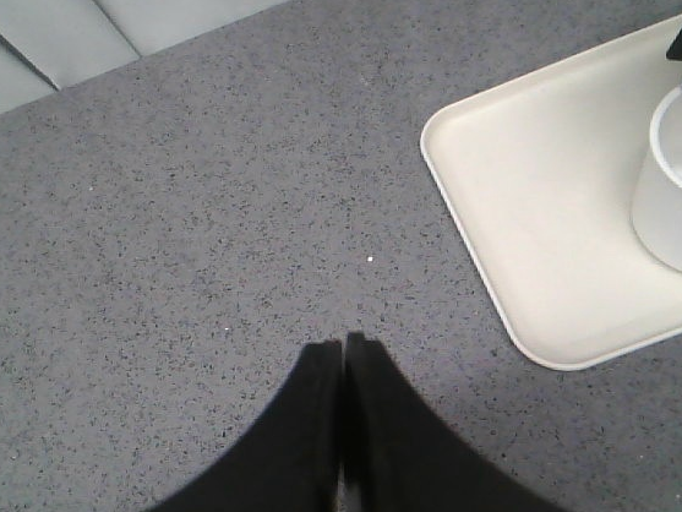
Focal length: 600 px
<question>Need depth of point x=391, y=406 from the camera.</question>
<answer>It's 9.2 centimetres away.</answer>
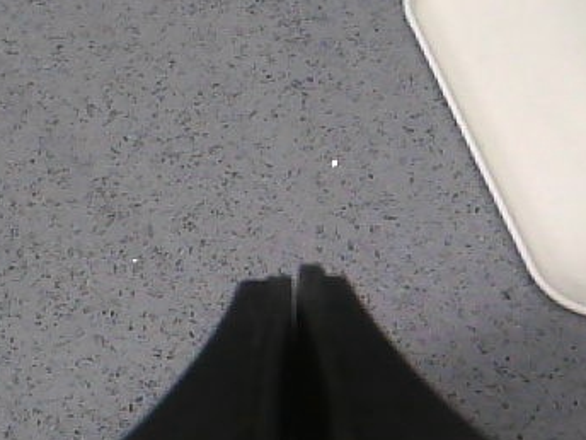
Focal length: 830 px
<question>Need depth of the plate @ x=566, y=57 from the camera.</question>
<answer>It's 42.0 centimetres away.</answer>
